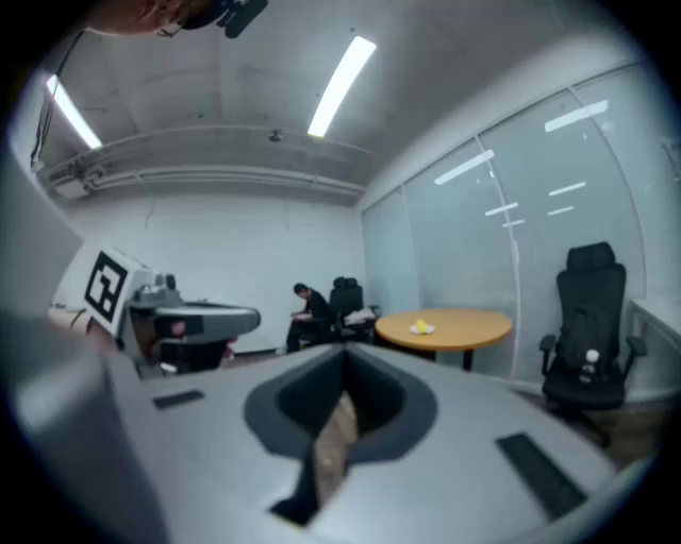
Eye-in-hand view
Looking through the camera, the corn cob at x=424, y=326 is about 0.883 m away.
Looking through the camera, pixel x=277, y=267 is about 2.567 m away.
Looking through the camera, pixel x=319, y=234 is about 2.942 m away.
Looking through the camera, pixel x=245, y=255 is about 2.398 m away.
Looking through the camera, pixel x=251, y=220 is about 2.519 m away.
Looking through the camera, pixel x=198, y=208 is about 2.168 m away.
